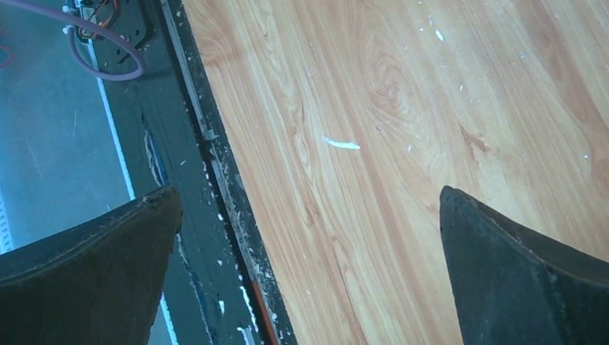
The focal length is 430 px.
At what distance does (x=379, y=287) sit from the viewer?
1.058 ft

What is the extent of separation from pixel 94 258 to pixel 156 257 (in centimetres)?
3.5

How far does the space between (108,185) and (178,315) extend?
177 millimetres

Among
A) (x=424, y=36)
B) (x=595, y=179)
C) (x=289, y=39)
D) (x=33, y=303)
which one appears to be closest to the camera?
(x=33, y=303)

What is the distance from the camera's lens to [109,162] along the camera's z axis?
20.10 inches

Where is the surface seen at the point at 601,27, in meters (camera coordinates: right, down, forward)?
(0.164, -0.080, 0.223)

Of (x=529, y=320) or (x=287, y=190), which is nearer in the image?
(x=529, y=320)

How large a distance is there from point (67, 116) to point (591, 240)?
22.93 inches

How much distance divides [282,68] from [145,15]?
0.19 m

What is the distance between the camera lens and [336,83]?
327 millimetres

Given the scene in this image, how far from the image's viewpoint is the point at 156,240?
0.13m

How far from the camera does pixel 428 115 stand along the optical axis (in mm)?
287

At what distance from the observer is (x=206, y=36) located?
0.41 m

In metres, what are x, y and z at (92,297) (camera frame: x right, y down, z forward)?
(-0.047, 0.028, 0.098)

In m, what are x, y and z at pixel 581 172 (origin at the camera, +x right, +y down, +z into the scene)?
(0.158, 0.000, 0.237)

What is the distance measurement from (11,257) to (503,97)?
256 millimetres

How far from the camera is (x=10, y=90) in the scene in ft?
2.16

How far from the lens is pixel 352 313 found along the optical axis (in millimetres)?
339

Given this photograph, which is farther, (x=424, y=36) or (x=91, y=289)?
(x=424, y=36)

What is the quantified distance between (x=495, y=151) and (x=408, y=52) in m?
0.09

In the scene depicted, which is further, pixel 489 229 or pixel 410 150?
pixel 410 150

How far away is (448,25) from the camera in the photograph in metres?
0.27

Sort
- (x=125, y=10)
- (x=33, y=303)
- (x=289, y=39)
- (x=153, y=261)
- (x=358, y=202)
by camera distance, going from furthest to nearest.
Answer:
(x=125, y=10) > (x=289, y=39) > (x=358, y=202) > (x=153, y=261) > (x=33, y=303)
